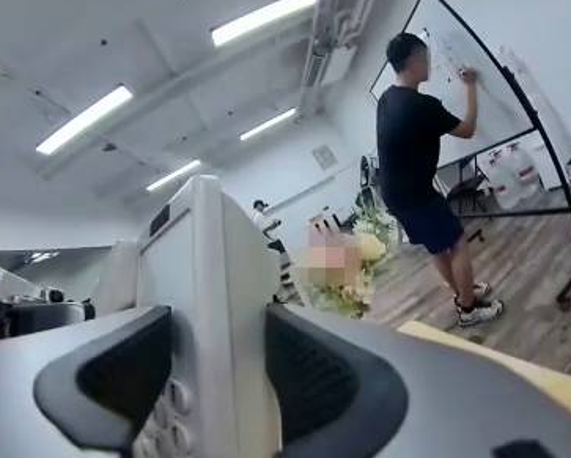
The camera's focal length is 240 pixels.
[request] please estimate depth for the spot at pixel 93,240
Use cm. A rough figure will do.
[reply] Along the camera's viewing axis, the spot at pixel 93,240 is 371 cm out.
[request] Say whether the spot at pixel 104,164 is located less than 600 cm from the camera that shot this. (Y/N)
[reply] Y
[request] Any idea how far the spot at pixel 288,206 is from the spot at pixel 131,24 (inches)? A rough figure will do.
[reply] Measured in 3D, the distance from the spot at pixel 288,206 to the spot at pixel 131,24 is 201 in.
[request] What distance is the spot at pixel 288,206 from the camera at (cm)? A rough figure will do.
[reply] The camera sees the spot at pixel 288,206 at a depth of 618 cm.
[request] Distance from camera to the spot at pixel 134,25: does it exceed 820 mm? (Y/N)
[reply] Y
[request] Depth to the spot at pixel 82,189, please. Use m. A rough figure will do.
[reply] From the viewpoint of this photo, the spot at pixel 82,189 is 3.80 m away.
